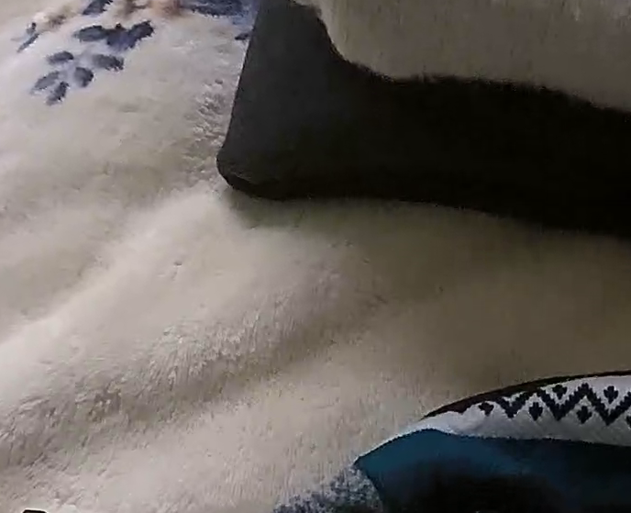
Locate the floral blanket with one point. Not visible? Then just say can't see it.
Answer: (33, 288)
